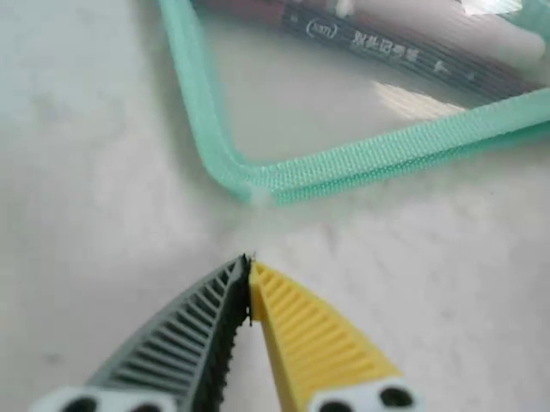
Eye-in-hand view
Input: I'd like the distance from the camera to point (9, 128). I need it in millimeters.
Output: Point (9, 128) sits about 161mm away.
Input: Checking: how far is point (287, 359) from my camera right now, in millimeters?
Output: That's 89mm.
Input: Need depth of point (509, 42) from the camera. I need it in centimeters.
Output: It's roughly 16.0cm from the lens.
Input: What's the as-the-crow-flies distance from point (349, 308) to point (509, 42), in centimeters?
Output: Looks like 12.8cm.
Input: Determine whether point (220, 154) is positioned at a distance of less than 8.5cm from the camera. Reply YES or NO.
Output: NO
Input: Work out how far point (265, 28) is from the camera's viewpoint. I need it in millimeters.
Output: 170mm from the camera.
